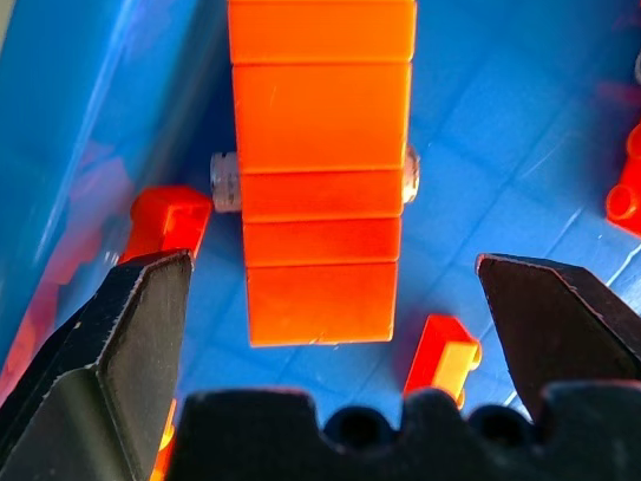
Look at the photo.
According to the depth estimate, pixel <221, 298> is 13.8cm from the camera.
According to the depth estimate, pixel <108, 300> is 7.1cm from the camera.
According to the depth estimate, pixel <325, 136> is 9.2cm from the camera.
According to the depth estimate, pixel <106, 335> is 6.4cm from the camera.
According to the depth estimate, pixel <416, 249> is 14.1cm from the camera.
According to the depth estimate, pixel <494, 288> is 10.4cm from the camera.
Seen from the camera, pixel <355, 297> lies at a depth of 10.7cm.
